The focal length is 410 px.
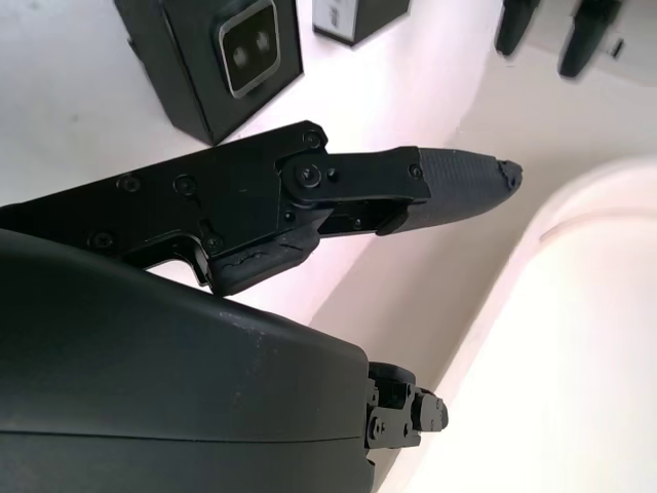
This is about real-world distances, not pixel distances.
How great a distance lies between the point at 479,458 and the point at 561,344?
24.8 centimetres

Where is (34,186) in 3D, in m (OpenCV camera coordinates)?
(-0.147, -0.030, 0.194)

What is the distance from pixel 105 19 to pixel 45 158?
71 millimetres

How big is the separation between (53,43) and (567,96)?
1.054 meters

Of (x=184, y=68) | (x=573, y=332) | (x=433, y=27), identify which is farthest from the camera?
(x=573, y=332)

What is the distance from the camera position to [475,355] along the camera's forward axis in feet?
1.996

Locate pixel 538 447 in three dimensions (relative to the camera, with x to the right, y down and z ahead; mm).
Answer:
(327, 324, 649)

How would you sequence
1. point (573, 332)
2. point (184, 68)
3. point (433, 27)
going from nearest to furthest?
point (184, 68), point (433, 27), point (573, 332)

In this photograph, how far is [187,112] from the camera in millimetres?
219

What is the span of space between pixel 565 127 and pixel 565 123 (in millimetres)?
12

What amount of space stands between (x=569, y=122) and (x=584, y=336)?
0.491 meters

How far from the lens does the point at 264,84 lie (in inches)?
9.32

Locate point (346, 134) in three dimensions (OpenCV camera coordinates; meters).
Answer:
(0.011, -0.132, 0.470)

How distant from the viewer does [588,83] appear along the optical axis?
0.953 m

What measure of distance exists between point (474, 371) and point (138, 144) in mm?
563

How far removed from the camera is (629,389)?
67.7 cm

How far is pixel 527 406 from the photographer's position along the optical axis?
2.223 ft

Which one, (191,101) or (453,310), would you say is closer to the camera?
(191,101)

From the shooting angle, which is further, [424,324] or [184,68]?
[424,324]

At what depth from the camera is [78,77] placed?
18.6 centimetres

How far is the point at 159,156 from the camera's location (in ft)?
0.813

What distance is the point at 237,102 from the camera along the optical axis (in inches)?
8.92
